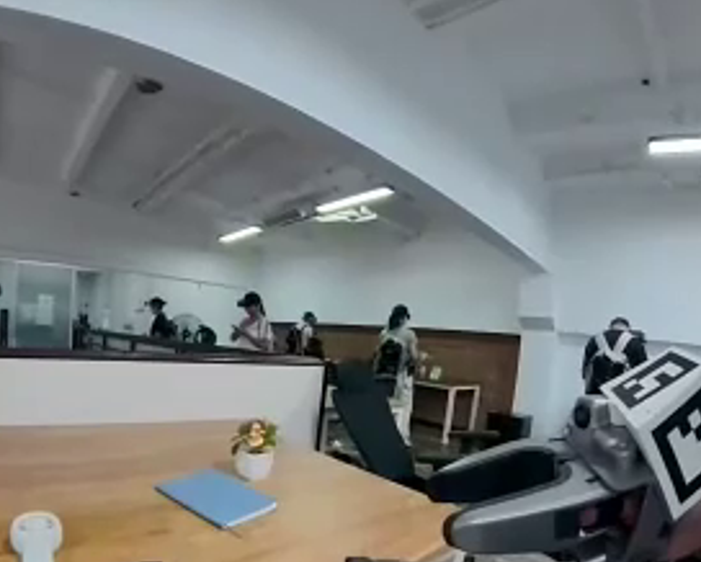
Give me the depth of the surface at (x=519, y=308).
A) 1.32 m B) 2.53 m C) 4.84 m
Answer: C
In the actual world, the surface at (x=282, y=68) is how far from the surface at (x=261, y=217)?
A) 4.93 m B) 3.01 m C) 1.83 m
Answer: A
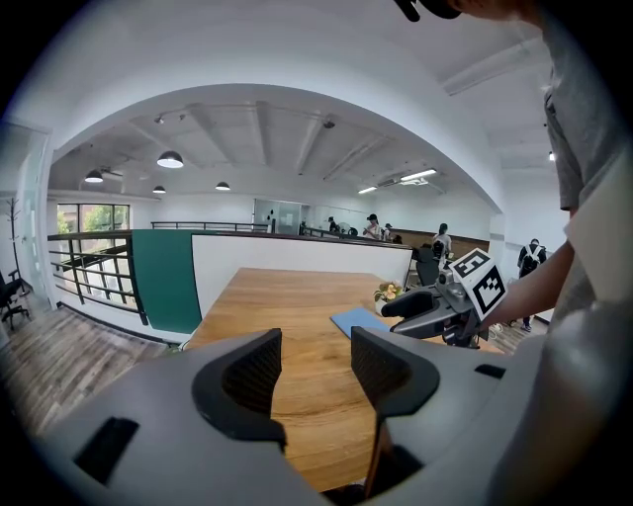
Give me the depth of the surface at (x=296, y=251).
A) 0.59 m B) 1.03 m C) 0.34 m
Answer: B
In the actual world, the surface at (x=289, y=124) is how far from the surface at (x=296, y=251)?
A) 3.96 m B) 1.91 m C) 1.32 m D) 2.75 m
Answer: A
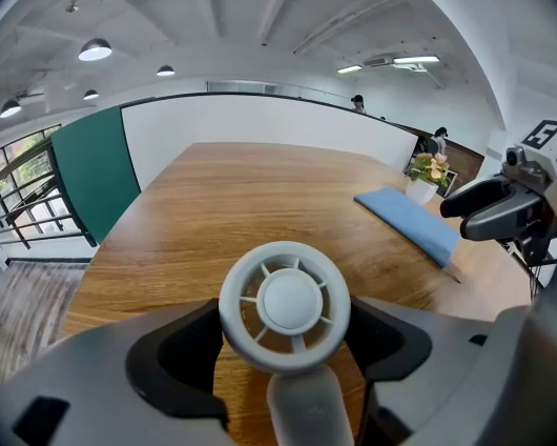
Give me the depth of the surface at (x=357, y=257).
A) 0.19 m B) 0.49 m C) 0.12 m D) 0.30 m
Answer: A
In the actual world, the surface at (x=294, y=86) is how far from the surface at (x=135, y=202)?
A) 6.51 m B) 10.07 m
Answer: A
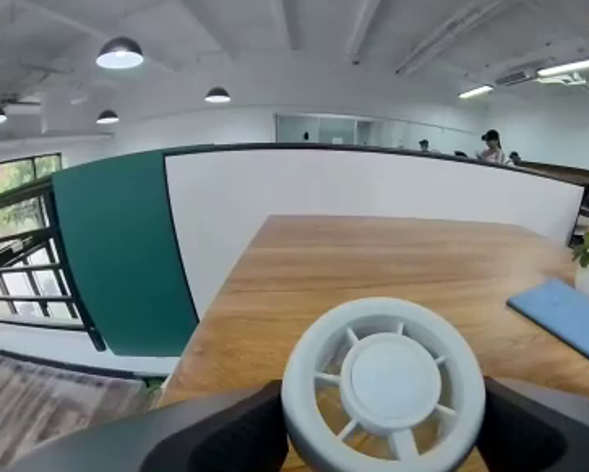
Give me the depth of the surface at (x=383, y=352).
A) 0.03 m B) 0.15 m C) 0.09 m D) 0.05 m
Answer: C
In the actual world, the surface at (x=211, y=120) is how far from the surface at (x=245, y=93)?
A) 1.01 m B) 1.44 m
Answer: A
